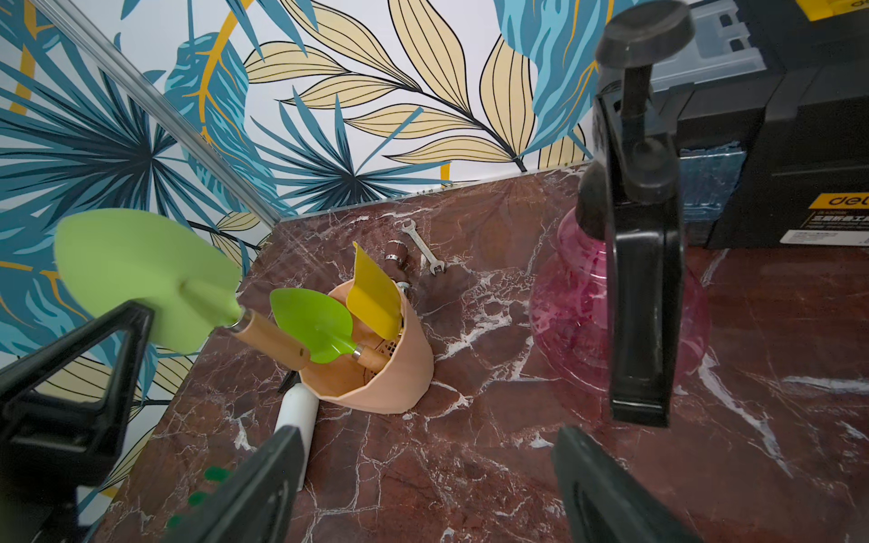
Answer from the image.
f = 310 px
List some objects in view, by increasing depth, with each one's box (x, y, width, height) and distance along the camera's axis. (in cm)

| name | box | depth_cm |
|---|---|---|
| green plastic part | [55, 209, 186, 144] | 16.9 |
| yellow plastic scraper | [346, 242, 56, 99] | 27.8 |
| peach plastic pot | [300, 280, 134, 134] | 32.5 |
| green plastic part | [270, 288, 87, 76] | 36.7 |
| white bottle | [275, 382, 44, 109] | 40.1 |

